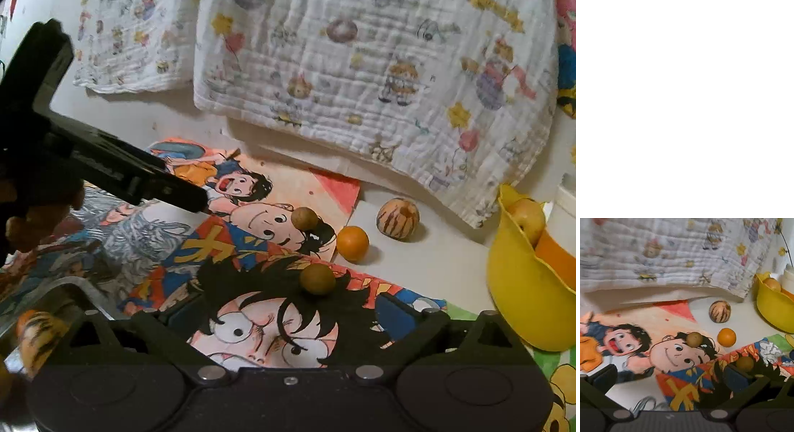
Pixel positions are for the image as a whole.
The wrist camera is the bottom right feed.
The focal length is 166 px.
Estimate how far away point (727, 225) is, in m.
0.263
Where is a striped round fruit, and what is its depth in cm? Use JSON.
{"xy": [719, 311], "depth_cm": 33.5}
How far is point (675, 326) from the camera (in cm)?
32.1
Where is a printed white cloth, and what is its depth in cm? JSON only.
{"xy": [646, 237], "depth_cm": 22.0}
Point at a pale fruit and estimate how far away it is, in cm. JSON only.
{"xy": [772, 284], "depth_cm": 34.6}
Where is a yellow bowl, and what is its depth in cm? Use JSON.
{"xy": [783, 313], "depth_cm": 32.2}
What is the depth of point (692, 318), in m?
0.349
